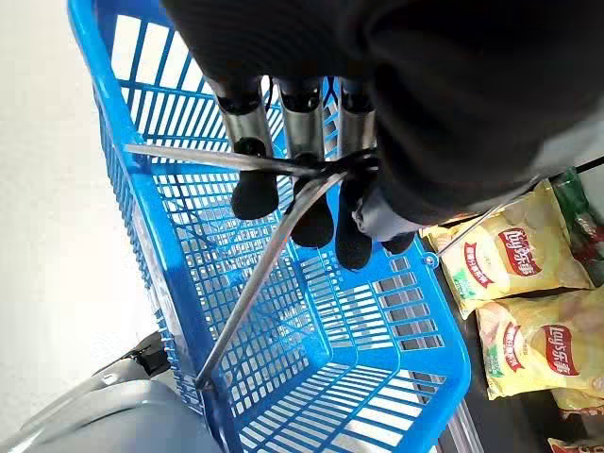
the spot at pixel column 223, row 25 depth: 6.4 cm.
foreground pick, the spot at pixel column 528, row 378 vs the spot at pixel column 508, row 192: The spot at pixel column 508, row 192.
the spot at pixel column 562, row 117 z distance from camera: 4.8 cm.
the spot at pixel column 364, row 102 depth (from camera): 10.8 cm.
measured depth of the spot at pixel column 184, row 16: 6.3 cm.
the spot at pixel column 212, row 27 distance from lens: 6.5 cm.
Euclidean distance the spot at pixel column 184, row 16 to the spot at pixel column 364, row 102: 6.5 cm.
